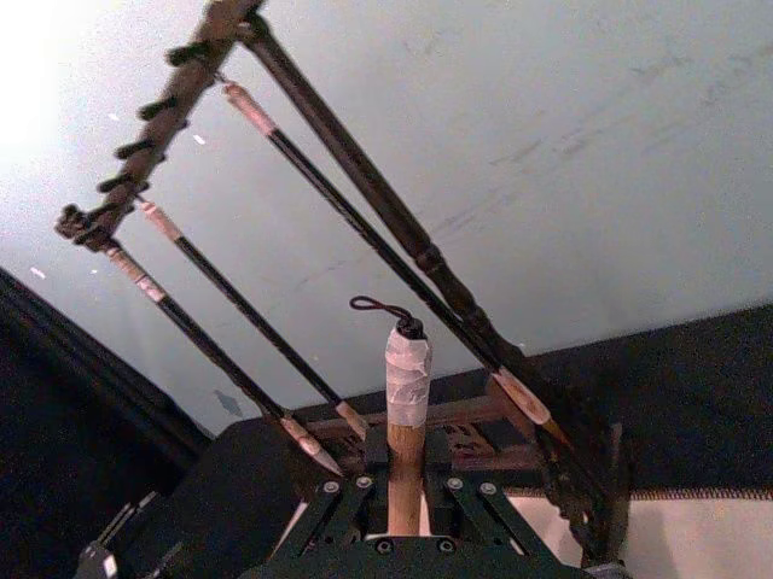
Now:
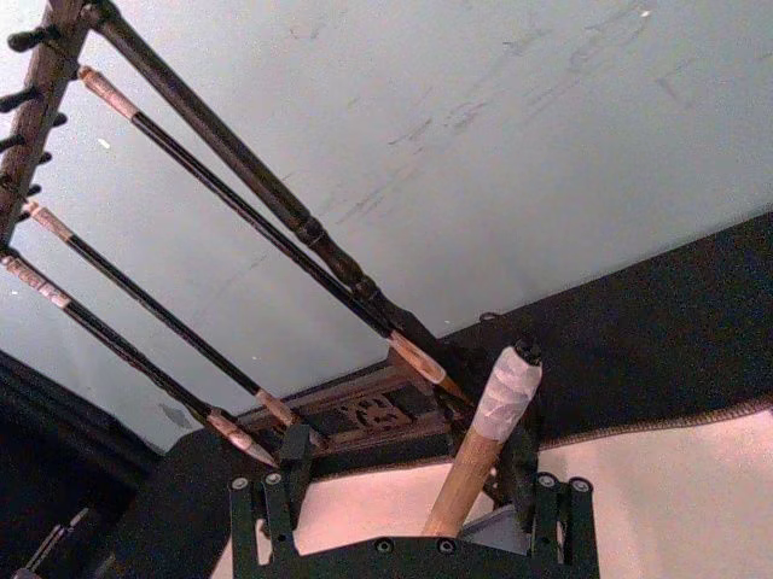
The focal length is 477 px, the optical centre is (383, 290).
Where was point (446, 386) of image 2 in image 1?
[549, 428]
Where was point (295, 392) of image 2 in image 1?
[349, 396]
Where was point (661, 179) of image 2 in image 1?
out of view
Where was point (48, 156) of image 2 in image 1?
[165, 157]
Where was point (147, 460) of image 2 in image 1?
[198, 442]
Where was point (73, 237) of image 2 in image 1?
[181, 237]
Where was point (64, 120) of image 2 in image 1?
[186, 124]
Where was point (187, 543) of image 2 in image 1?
[238, 533]
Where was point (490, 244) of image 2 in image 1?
[584, 272]
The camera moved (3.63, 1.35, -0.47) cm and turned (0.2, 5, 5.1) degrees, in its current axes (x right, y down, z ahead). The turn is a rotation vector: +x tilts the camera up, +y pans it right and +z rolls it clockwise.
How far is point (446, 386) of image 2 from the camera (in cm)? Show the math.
Match in image 1: (549, 428)
Lens distortion: small
With the camera's turn undone = (549, 428) rotated by (-0.2, -5, -5.1) degrees = (515, 413)
Parallax in x = 515 - 446 = 69 px
Pixels from centre = 515 - 383 = 132 px
Depth = (focal length * move right - pixels from centre * move ahead) / parallax = (477 * 3.63 - 132 * (-0.47)) / 69 = (1731.51 - (-62.04)) / 69 = 1793.55 / 69 = 26.0 cm
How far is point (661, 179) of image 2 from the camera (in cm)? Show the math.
Match in image 1: out of view, so can't triangulate
Depth ≈ 32.3 cm
